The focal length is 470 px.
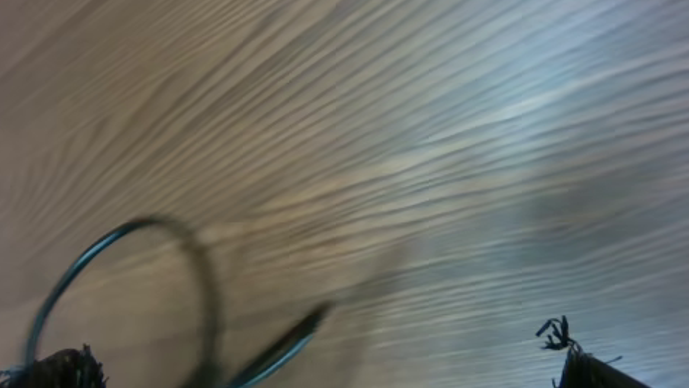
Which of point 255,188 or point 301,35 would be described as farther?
point 255,188

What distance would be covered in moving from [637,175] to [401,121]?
0.129m

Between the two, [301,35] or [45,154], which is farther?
[45,154]

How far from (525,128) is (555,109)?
0.018m

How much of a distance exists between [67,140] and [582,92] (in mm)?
406

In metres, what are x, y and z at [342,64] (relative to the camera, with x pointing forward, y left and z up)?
(0.303, 0.002, 0.082)

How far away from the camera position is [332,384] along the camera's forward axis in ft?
1.095

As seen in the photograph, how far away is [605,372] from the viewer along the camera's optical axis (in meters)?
0.083

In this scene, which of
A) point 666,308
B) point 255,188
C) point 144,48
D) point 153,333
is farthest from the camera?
point 153,333

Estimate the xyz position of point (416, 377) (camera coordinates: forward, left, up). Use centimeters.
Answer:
(30.8, -4.7, -12.0)

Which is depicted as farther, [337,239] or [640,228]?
[337,239]

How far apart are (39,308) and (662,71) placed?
0.543 m

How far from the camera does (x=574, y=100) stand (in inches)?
9.98

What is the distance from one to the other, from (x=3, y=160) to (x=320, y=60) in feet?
1.173

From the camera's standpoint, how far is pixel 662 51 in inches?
9.30

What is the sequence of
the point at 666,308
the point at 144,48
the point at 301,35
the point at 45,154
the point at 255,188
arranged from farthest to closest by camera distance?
the point at 45,154
the point at 144,48
the point at 255,188
the point at 301,35
the point at 666,308

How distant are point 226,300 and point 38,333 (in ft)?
0.818

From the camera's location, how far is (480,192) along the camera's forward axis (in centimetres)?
27.8

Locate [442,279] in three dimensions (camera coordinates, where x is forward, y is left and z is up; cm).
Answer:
(29.3, -6.1, -5.3)

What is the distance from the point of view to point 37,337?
467 mm

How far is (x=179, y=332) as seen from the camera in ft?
1.269

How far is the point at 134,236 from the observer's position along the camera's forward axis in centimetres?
39.4

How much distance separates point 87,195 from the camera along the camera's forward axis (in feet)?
1.349
